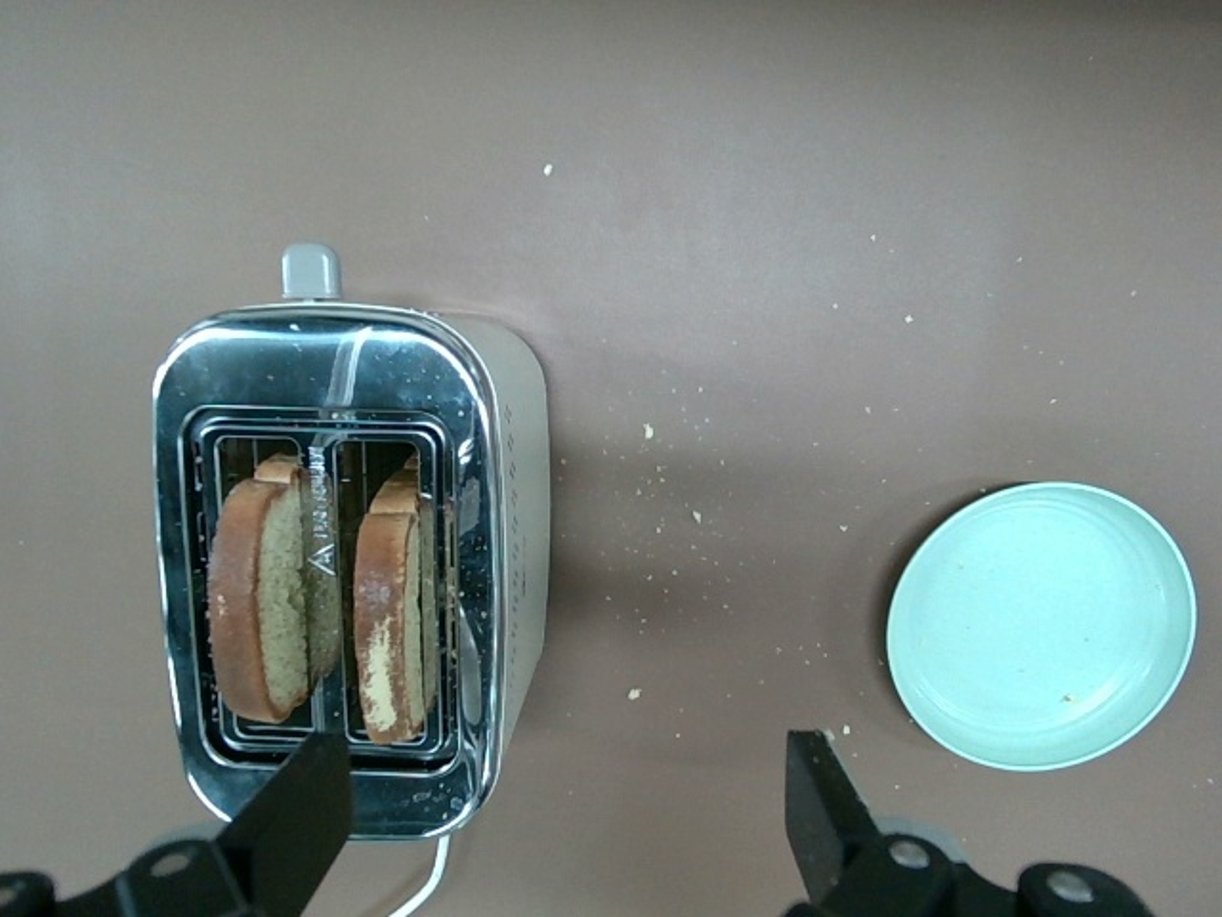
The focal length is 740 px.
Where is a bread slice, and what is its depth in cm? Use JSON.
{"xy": [256, 593], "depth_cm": 27.8}
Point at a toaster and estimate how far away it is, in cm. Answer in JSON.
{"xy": [316, 377], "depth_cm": 30.4}
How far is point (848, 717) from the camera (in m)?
0.52
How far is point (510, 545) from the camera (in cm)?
34.4
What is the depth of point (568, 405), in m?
0.49
